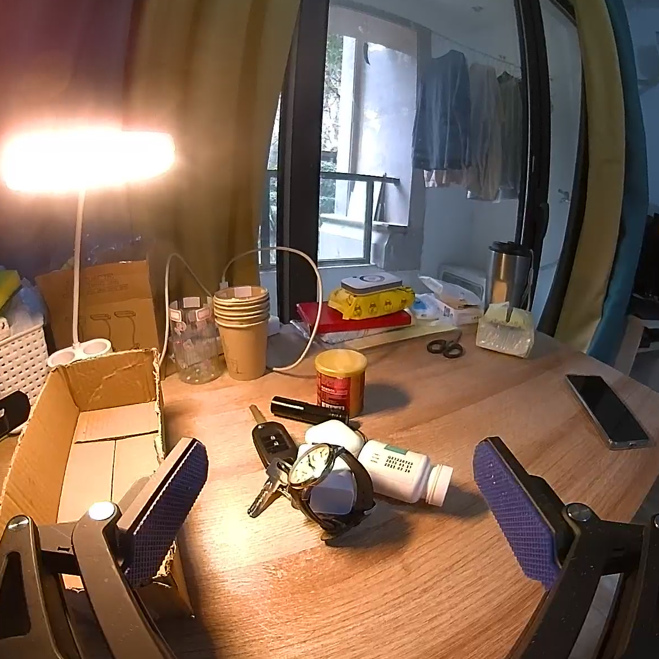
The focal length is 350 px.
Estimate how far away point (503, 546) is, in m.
0.215
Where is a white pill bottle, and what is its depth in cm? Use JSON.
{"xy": [405, 476], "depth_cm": 25.1}
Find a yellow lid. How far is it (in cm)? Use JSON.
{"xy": [337, 362], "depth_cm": 37.4}
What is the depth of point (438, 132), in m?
1.455
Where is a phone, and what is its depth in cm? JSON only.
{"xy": [616, 423], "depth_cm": 32.4}
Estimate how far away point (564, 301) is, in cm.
103.5
